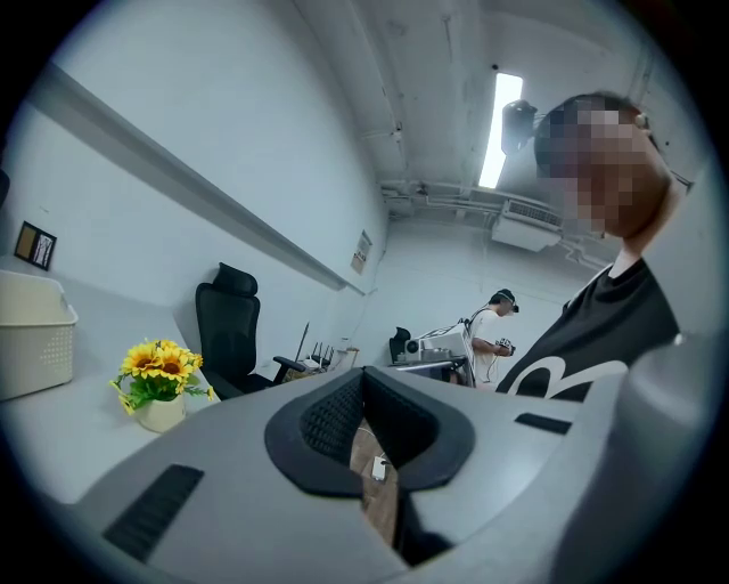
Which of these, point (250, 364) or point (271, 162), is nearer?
point (271, 162)

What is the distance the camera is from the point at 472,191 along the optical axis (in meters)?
2.00

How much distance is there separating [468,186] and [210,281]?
276.6cm

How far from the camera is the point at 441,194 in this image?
7.434 feet

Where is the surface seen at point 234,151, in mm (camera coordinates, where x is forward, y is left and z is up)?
(642, 687, 730)

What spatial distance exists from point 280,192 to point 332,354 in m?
1.83

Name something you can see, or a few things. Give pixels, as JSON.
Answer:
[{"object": "flowers", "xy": [160, 373]}]

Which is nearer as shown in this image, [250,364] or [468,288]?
[250,364]

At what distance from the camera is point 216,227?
0.81 metres

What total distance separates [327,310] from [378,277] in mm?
1102

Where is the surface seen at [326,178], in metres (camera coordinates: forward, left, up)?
(1.343, 0.316, 0.956)

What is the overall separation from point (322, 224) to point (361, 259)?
933 millimetres

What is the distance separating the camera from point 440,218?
2.75 m

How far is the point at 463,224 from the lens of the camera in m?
2.62

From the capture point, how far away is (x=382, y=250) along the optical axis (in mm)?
2925

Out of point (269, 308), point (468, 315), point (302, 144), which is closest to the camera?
point (302, 144)

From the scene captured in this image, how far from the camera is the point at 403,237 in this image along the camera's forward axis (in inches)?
113.52

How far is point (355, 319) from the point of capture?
267.7 cm
